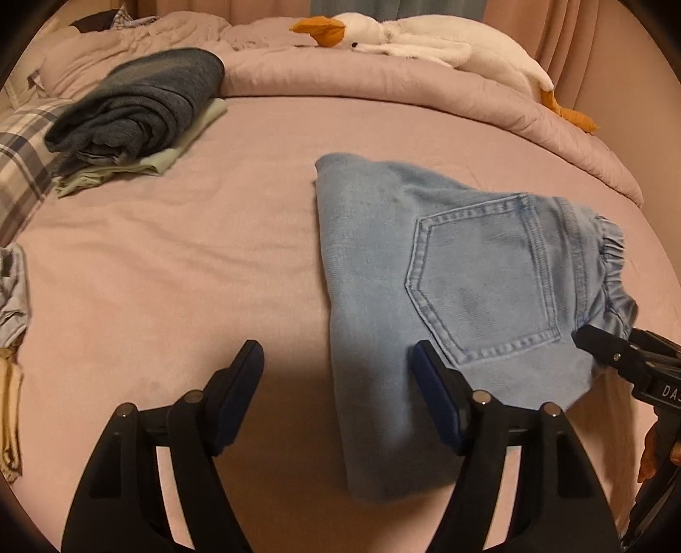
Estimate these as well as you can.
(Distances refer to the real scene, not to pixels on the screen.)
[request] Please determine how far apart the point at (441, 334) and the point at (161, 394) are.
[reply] Around 5.9 inches
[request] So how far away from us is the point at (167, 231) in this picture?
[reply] Around 6.5 inches
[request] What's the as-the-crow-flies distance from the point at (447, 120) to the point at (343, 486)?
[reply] Around 18.1 inches
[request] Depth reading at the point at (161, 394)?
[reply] Around 4.1 inches
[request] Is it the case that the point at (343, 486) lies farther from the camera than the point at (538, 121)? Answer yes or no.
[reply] No
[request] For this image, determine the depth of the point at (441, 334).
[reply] Around 4.8 inches
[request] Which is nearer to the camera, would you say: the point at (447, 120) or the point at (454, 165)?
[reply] The point at (454, 165)
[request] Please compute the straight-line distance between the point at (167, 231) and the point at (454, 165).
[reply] Around 11.3 inches
